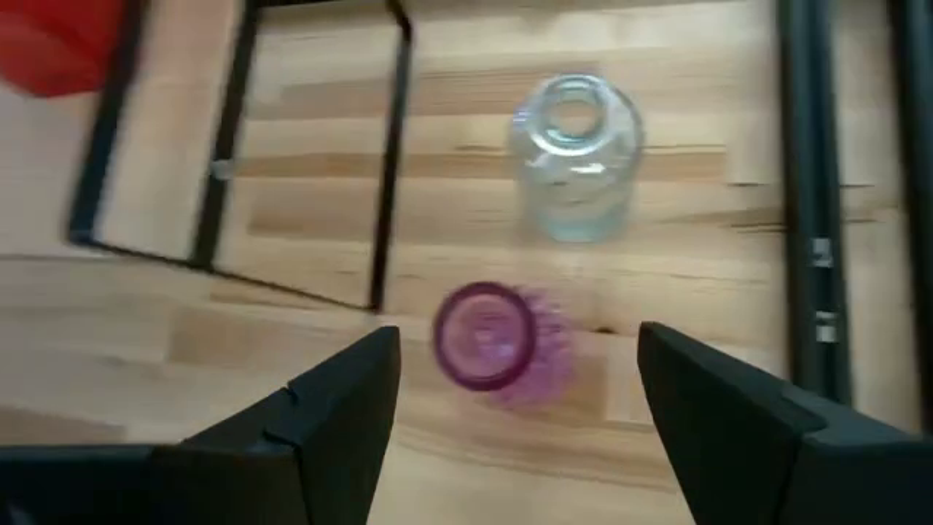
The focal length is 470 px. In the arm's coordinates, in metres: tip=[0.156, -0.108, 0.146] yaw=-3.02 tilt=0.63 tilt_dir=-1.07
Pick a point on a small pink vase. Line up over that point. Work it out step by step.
Small pink vase: pixel (496, 339)
Going straight down, the gripper lands at: (552, 352)
Error right in the image ≈ -0.019 m
Error up in the image ≈ 0.004 m
Image right, in the arm's axes = (cos(yaw), sin(yaw)) = (cos(-3.02), sin(-3.02)) = (-0.993, -0.121)
Image up, in the arm's axes = (-sin(yaw), cos(yaw)) = (0.121, -0.993)
Move = error right × image right + error up × image up = -0.019 × (-0.993, -0.121) + 0.004 × (0.121, -0.993) = (0.019, -0.002) m
New position = tip + move = (0.156, -0.108) + (0.019, -0.002) = (0.175, -0.110) m
Length of the move = √(0.019² + (-0.002)²) = 0.019 m
Lined up before the move (within 0.02 m)? 0.019 < 0.02, so yes
